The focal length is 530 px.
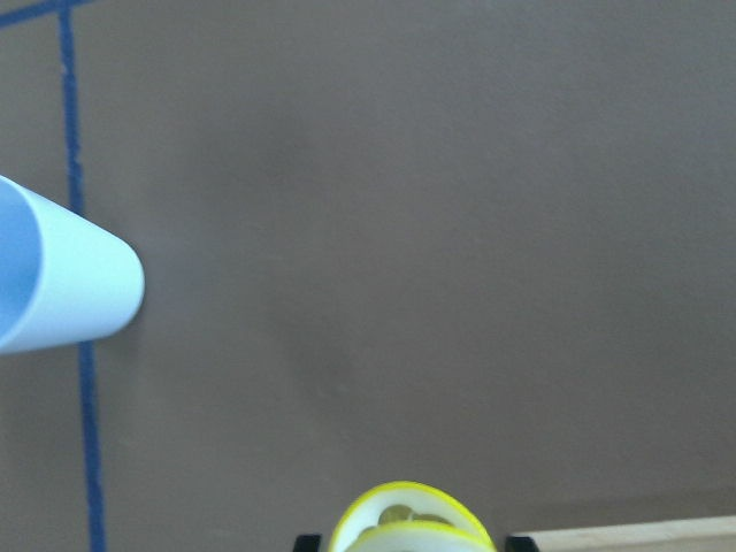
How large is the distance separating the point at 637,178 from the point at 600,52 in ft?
0.22

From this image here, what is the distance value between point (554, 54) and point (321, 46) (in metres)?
0.12

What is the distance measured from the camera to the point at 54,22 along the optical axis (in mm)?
327

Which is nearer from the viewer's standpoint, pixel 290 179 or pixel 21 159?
pixel 290 179

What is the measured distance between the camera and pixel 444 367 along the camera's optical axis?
0.26 m

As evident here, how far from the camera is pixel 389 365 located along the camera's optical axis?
0.26 metres

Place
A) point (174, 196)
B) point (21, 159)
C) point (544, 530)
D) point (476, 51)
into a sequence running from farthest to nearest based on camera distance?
point (21, 159), point (174, 196), point (476, 51), point (544, 530)

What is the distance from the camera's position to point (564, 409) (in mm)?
246

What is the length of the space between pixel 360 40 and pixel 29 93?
0.21 metres

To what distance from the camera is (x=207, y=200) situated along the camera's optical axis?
0.29 metres

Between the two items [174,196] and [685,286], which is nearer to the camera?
[685,286]

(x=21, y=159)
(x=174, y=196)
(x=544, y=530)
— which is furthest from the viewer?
(x=21, y=159)

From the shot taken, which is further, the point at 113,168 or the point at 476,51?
the point at 113,168

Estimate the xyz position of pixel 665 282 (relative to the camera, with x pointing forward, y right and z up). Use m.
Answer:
(0.245, 0.137, -0.004)

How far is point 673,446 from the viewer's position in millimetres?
236

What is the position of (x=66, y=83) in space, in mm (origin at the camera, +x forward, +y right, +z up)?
(320, -183, 115)

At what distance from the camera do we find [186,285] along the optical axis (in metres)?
0.29

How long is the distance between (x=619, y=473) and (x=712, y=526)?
39 mm

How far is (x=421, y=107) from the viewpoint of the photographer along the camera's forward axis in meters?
0.28

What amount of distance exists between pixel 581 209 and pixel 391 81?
118mm

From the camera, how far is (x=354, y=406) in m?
0.26

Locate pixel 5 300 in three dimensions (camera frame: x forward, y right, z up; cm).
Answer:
(26.7, -18.3, -1.3)

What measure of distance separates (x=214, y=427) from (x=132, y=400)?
4.9cm
